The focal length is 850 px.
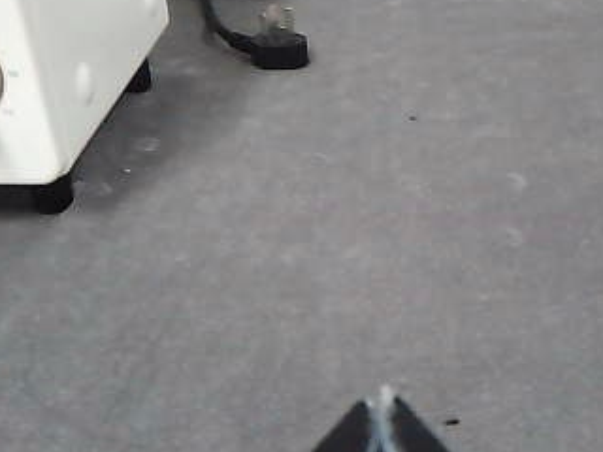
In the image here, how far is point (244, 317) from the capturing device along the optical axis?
340mm

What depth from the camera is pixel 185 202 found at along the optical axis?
16.56 inches

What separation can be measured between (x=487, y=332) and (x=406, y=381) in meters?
0.04

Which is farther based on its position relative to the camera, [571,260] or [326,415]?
[571,260]

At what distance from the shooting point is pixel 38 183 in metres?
0.39

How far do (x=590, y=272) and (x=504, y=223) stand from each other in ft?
0.17

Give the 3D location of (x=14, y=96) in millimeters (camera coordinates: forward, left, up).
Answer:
(363, 116, 52)

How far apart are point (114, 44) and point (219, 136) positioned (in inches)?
2.88

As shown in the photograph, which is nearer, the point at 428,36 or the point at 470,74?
the point at 470,74

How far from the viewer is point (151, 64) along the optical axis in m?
0.57

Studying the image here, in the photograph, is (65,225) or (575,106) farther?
(575,106)

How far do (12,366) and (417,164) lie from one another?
22.0 centimetres

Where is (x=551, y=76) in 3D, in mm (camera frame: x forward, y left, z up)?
(531, -158, 96)

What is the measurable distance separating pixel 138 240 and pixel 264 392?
120 millimetres

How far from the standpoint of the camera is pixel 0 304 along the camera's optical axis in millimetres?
356

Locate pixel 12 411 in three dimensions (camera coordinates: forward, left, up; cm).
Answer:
(30.4, 9.9, -6.4)

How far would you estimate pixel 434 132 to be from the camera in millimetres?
471

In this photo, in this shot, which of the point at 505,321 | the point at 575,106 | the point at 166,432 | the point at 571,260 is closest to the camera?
the point at 166,432

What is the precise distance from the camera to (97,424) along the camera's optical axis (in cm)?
29.5

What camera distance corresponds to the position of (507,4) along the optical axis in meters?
0.65

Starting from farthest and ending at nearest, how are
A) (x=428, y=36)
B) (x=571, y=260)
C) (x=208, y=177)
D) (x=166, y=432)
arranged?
1. (x=428, y=36)
2. (x=208, y=177)
3. (x=571, y=260)
4. (x=166, y=432)

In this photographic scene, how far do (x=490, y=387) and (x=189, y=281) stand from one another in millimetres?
136

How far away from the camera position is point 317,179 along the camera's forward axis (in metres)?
0.43
